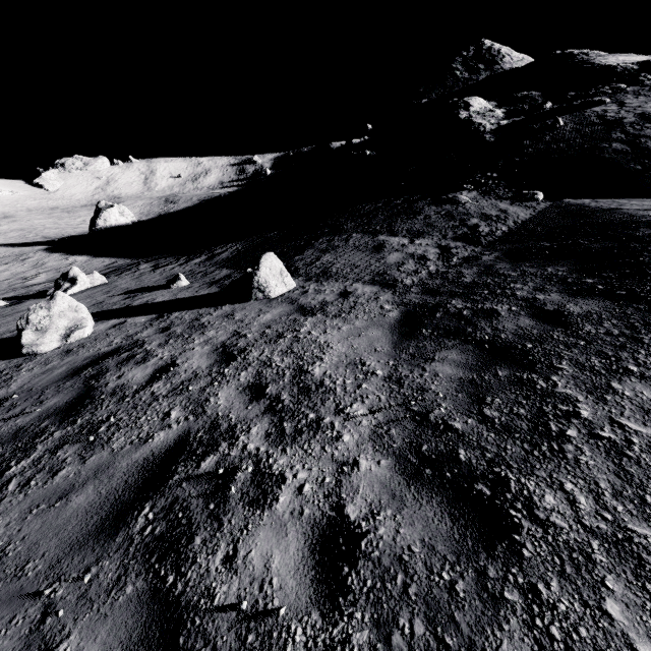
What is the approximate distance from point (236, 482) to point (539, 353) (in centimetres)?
357

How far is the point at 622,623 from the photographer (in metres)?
1.63

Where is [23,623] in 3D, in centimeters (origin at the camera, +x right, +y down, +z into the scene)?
(-199, 197, 215)

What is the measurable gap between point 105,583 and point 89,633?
0.95 ft

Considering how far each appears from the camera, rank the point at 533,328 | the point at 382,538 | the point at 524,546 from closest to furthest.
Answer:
the point at 524,546, the point at 382,538, the point at 533,328

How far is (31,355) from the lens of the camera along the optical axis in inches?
283

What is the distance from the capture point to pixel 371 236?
40.5ft

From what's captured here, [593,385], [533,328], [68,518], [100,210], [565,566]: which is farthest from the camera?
[100,210]

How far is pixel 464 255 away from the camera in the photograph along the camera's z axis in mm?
8836

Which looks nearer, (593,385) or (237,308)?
(593,385)

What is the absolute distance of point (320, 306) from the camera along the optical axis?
702cm

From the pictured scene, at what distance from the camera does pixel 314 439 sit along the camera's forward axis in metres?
3.27

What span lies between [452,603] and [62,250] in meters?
39.1

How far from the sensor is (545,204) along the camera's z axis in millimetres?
12133

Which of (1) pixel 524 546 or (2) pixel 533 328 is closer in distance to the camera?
(1) pixel 524 546

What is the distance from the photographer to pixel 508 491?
2359mm

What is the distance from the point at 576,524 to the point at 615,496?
1.24 ft

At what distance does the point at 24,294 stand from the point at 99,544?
65.9 ft

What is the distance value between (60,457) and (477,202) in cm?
1466

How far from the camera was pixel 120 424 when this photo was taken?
3984 millimetres

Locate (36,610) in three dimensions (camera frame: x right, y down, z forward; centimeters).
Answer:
(-196, 193, 221)

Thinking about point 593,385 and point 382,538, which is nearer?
point 382,538

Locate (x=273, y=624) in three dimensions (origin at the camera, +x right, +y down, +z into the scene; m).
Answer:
(-0.31, 1.76, 1.91)
